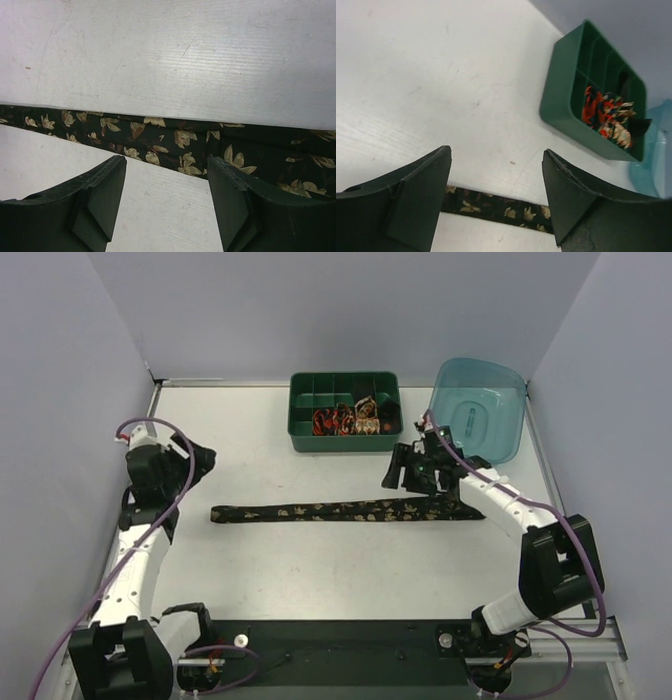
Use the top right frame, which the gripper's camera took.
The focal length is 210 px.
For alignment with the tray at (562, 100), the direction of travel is right.
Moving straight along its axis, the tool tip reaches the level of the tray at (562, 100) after 0.199 meters.
